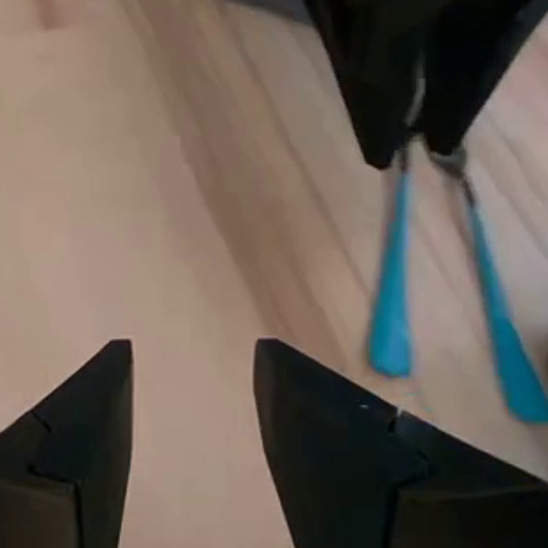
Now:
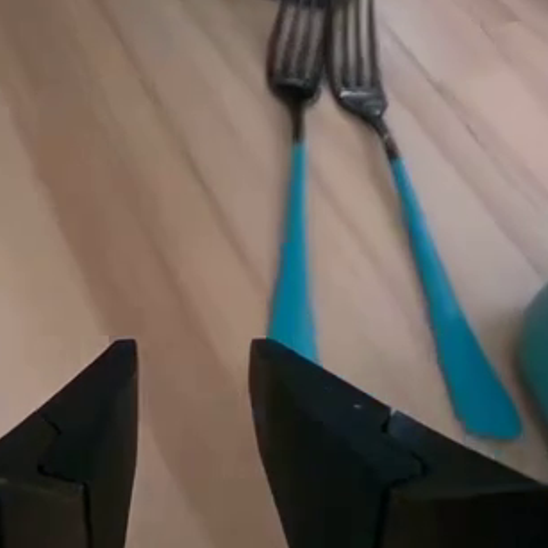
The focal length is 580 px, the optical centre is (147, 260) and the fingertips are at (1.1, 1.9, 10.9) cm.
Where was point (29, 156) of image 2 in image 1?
[198, 182]
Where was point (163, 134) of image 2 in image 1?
[297, 174]
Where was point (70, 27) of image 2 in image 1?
[222, 73]
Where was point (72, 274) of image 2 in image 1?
[238, 282]
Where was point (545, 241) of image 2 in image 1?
out of view
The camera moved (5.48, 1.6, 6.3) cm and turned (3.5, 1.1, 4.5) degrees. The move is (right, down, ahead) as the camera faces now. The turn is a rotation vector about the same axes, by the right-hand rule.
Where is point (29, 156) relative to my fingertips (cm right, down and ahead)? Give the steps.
In image 1: (198, 182)
Lens distortion: small
Corrected for the turn = (198, 182) rotated by (-3.5, -1.1, -4.5) degrees = (182, 215)
Shift in x = 182 - 29 = 153 px
Pixels from centre = 182 - 147 = 35 px
Depth = (focal length · move right - pixels from centre · move ahead) / shift = (580 · 5.48 - 35 · 6.3) / 153 = (3178.4 - 220.5) / 153 = 2957.9 / 153 = 19.3 cm
Right of the camera = (x - centre x) · depth / focal length = (29 - 147) · 19.3 / 580 = -3.9 cm
Down from the camera = (y - centre y) · depth / focal length = (156 - 260) · 19.3 / 580 = -3.5 cm
From the fingertips = (right, down, depth) - fingertips = (-3.9, -3.5, 19.3) - (1.1, 1.9, 10.9) = (-5.0, -5.4, 8.4) cm
Would closing now pinch that exact spot? no
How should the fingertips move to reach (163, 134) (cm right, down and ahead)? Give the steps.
In image 1: (297, 174)
Lens distortion: small
Corrected for the turn = (297, 174) rotated by (-3.5, -1.1, -4.5) degrees = (278, 199)
Shift in x = 278 - 163 = 115 px
Pixels from centre = 278 - 147 = 131 px
Depth = (focal length · move right - pixels from centre · move ahead) / shift = (580 · 5.48 - 131 · 6.3) / 115 = (3178.4 - 825.3) / 115 = 2353.1 / 115 = 20.5 cm
Right of the camera = (x - centre x) · depth / focal length = (163 - 147) · 20.5 / 580 = 0.6 cm
Down from the camera = (y - centre y) · depth / focal length = (134 - 260) · 20.5 / 580 = -4.5 cm
From the fingertips = (right, down, depth) - fingertips = (0.6, -4.5, 20.5) - (1.1, 1.9, 10.9) = (-0.5, -6.4, 9.6) cm
Would closing now pinch that exact spot? no
